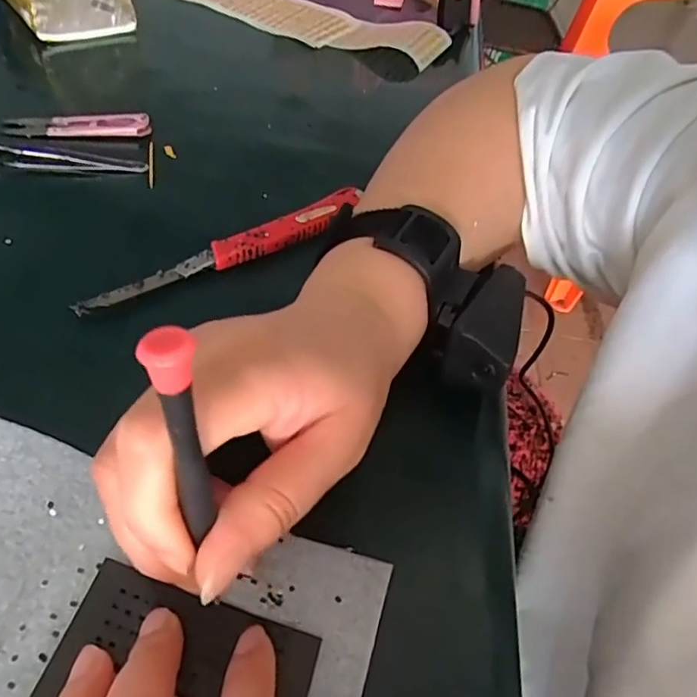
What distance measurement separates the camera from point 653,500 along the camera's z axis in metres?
0.258

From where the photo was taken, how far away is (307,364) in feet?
0.608

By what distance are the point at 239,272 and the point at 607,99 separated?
0.682 feet

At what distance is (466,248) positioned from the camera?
0.947 ft

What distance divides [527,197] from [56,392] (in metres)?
0.318

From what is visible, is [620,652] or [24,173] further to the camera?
[24,173]

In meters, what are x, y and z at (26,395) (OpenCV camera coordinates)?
(-0.213, 0.030, 0.369)

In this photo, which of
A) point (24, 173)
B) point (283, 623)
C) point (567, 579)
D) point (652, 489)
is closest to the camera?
point (283, 623)

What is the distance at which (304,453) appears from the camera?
18.7 cm

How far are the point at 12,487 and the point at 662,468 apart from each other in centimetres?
26.9

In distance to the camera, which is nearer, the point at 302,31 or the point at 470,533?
the point at 470,533

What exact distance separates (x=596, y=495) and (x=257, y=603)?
0.165 metres

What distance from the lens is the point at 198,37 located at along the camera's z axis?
19.88 inches

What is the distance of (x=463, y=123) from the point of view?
30.2 centimetres

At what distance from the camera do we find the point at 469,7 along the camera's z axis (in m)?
0.551

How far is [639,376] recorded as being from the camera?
0.838 feet

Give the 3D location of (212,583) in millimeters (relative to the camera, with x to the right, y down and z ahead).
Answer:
(-38, 65, 162)

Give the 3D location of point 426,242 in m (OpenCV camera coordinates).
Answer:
(0.035, -0.049, 0.260)

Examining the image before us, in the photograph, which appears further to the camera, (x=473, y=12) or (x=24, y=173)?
(x=473, y=12)

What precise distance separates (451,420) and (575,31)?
5.136 feet

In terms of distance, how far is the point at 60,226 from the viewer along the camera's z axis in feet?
1.181

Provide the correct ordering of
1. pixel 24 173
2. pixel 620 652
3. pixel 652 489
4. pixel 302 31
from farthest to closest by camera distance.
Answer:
pixel 302 31
pixel 24 173
pixel 652 489
pixel 620 652

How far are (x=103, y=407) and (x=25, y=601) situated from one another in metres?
0.198
